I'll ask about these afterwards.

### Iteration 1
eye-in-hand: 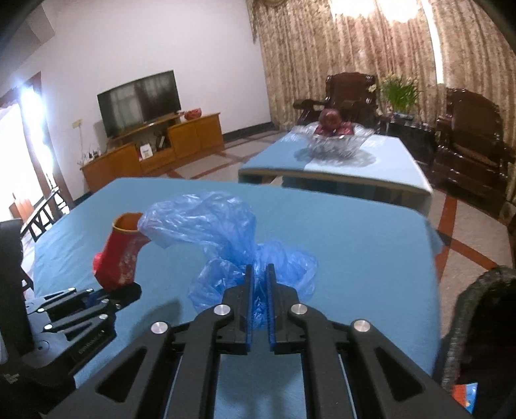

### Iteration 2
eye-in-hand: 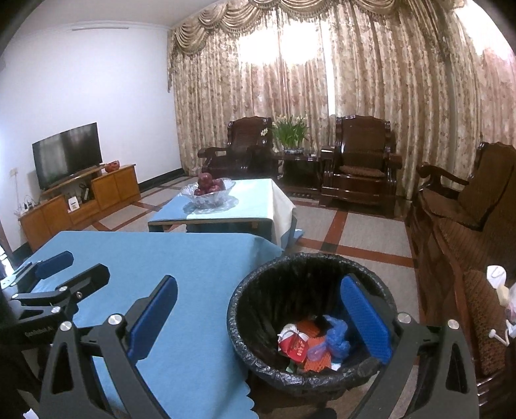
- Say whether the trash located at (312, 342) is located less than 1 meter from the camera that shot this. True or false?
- True
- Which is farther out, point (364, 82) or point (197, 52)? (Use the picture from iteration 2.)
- Point (197, 52)
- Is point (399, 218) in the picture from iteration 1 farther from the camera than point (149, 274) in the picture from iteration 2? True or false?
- False
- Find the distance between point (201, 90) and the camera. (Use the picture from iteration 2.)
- 3.17 meters
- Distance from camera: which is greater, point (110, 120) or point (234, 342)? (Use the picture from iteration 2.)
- Point (110, 120)
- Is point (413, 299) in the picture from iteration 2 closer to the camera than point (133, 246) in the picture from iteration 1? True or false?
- False
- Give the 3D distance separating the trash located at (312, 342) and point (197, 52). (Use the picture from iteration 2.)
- 4.31 meters
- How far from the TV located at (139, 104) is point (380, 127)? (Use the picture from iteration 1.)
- 2.98 meters
